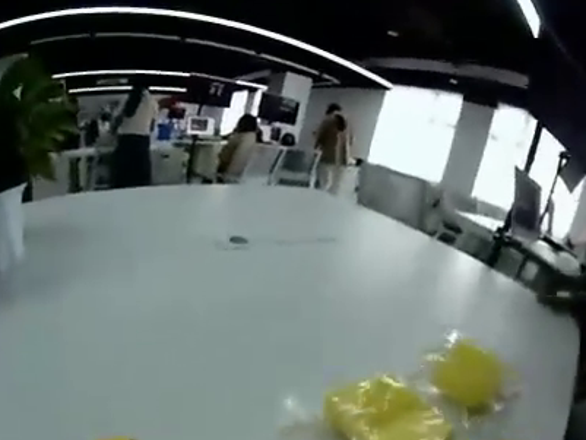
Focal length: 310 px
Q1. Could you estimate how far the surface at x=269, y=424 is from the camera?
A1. around 199 mm

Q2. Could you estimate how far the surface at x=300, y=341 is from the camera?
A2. around 312 mm

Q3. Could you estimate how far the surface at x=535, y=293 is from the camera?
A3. around 678 mm

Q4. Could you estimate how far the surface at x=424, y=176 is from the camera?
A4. around 4486 mm

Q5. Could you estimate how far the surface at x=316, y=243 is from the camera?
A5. around 629 mm

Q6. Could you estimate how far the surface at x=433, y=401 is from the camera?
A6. around 246 mm

